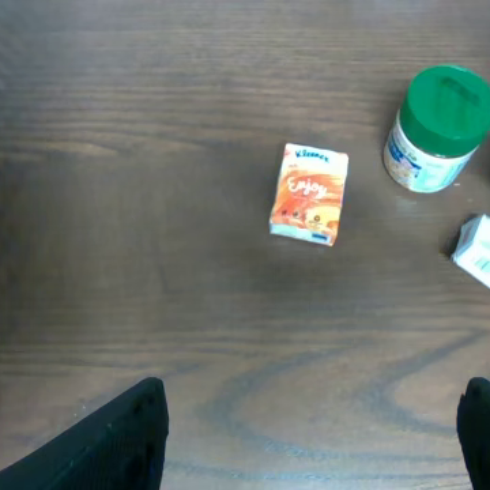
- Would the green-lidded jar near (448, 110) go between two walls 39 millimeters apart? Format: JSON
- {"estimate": false}
